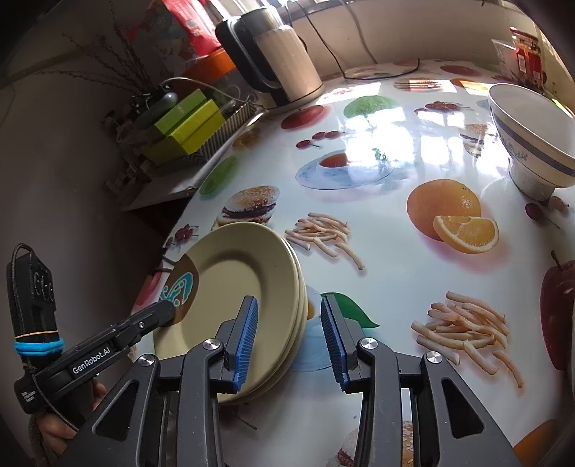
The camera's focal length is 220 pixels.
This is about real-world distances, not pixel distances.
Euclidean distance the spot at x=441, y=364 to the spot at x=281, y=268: 10.7 cm
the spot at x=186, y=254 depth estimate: 19.3 cm
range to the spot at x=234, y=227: 17.8 cm
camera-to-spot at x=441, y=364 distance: 5.6 cm
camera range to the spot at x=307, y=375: 12.6 cm
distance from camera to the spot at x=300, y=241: 19.1 cm
